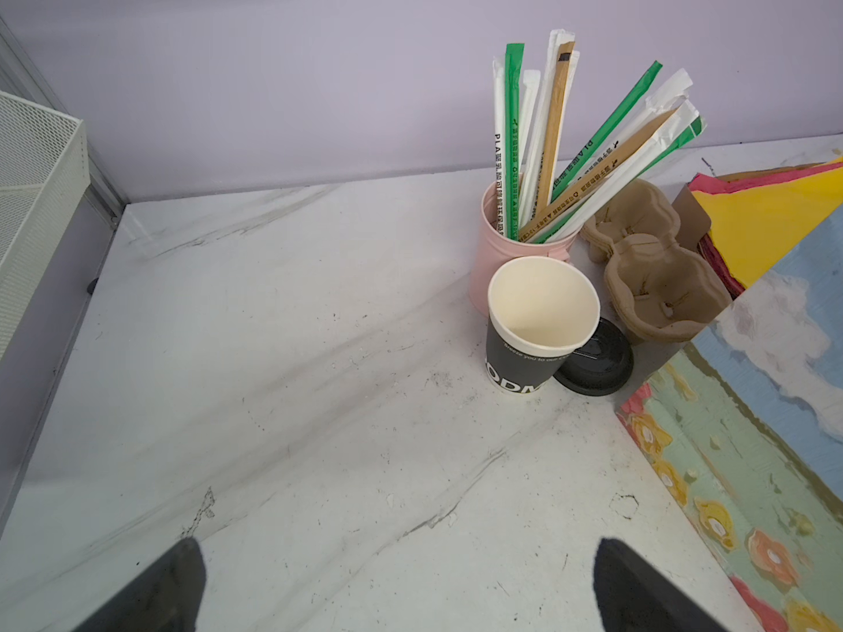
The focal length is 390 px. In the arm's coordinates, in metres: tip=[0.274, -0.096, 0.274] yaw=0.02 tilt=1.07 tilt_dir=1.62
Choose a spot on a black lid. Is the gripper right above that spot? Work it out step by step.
Black lid: pixel (596, 369)
Where the gripper would land: (413, 610)
Error right in the image ≈ 0.185 m
Error up in the image ≈ 0.185 m
Image right, in the arm's axes = (cos(yaw), sin(yaw)) = (cos(0.02), sin(0.02)) = (1.000, 0.020)
Image up, in the arm's axes = (-sin(yaw), cos(yaw)) = (-0.020, 1.000)
Move = error right × image right + error up × image up = 0.185 × (1.000, 0.020) + 0.185 × (-0.020, 1.000) = (0.181, 0.189) m
Target = tip + move = (0.274, -0.096) + (0.181, 0.189) = (0.455, 0.093) m
Distance to move = √(0.181² + 0.189²) = 0.262 m
Lined up (within 0.02 m)? 0.262 ≥ 0.02, so no
